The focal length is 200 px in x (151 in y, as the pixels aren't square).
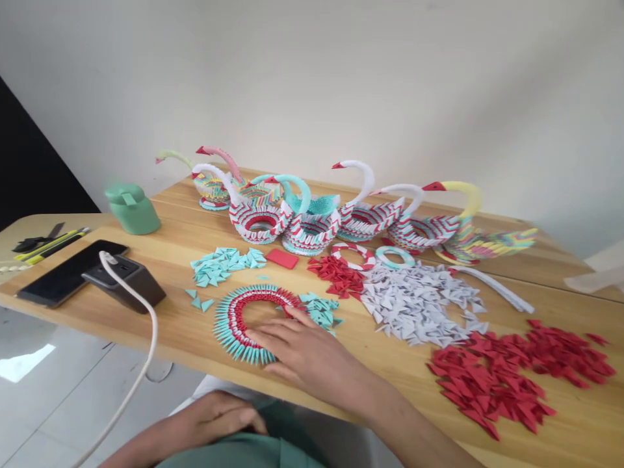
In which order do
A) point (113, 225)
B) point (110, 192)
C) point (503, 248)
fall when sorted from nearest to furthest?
point (110, 192) → point (113, 225) → point (503, 248)

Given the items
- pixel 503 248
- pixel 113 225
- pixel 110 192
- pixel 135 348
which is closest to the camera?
pixel 135 348

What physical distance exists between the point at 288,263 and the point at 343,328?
176 mm

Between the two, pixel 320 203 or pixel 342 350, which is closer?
pixel 342 350

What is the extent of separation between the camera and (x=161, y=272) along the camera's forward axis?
32.8 cm

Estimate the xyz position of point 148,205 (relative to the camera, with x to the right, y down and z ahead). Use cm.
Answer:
(-33.4, -7.8, 35.4)

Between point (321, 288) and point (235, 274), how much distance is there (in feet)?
0.56

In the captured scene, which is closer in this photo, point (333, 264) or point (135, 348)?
point (135, 348)

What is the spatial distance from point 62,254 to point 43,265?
3.5cm

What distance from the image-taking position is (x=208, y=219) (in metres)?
0.48

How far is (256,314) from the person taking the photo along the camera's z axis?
32.7 centimetres

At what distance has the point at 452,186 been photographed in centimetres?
50.0

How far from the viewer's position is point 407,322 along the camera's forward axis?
39.7cm

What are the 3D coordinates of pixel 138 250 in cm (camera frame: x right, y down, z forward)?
(-35.7, 4.7, 35.3)

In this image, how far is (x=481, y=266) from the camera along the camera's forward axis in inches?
23.23

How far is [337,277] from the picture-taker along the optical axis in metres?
0.43

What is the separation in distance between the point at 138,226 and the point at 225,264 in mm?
215

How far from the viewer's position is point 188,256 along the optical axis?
37.0cm

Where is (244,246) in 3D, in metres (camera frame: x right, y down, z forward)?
(-0.149, 0.038, 0.434)

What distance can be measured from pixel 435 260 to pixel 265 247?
40.0 cm

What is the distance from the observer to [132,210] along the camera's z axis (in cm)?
32.5

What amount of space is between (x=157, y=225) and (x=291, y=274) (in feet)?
1.12
